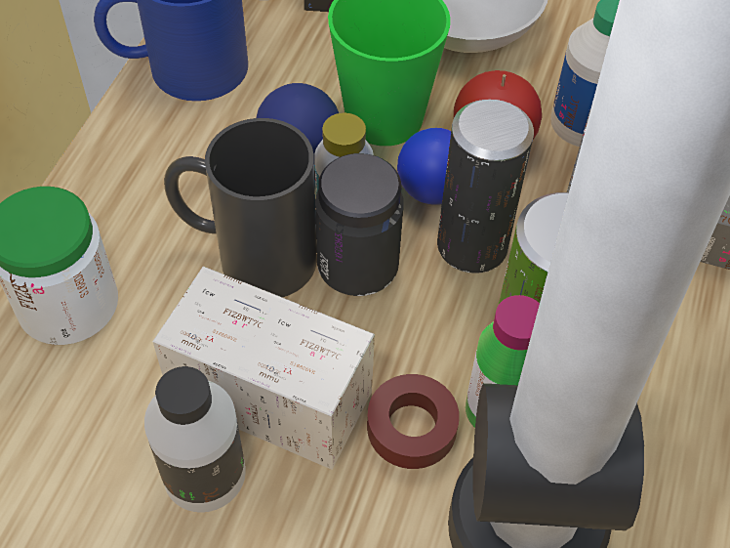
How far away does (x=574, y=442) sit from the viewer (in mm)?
491

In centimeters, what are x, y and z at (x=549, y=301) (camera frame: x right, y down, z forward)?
(7.8, 1.2, 43.7)

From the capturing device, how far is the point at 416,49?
0.821m

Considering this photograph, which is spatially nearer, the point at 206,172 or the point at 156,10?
the point at 206,172

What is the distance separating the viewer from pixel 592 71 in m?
0.768

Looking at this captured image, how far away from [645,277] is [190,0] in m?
0.588

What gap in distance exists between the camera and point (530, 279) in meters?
0.636

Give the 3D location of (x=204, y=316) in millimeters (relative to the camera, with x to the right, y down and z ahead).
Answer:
(-100, 26, 644)

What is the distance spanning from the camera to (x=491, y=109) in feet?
2.203

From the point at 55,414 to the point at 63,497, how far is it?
0.060 m

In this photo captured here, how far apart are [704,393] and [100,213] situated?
1.508ft

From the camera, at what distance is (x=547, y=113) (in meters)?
0.854

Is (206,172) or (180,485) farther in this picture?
(206,172)

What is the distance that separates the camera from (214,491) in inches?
24.84

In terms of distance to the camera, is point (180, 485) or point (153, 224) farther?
point (153, 224)

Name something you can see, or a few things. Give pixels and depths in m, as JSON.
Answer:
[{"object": "box", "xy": [272, 362], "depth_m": 0.626}, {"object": "cup", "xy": [389, 33], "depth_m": 0.821}, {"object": "mug", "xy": [184, 34], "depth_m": 0.795}, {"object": "ball", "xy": [425, 164], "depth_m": 0.753}]

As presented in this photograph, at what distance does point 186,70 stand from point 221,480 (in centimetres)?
35.6

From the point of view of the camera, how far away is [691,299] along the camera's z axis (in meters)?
0.751
